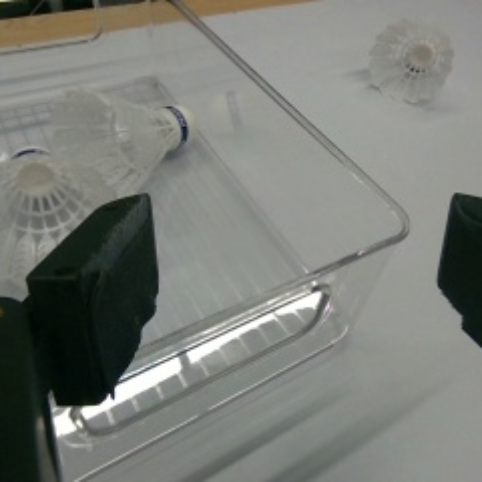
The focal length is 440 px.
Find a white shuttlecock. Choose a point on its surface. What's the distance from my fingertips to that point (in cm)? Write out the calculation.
Where the fingertips would meet: at (288, 222), depth ≈ 10.8 cm
White shuttlecock: at (412, 49), depth ≈ 34.5 cm
Forward = object depth - fingertip depth = 34.5 - 10.8 = 23.7 cm
Right of the fingertips ≈ 10.9 cm
Down from the fingertips ≈ -14.8 cm
Total distance = √(forward² + right² + down²) = √(23.7² + 10.9² + (-14.8)²) = 30.0 cm
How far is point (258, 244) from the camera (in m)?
0.241
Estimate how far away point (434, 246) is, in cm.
25.5
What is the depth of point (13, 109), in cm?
29.7
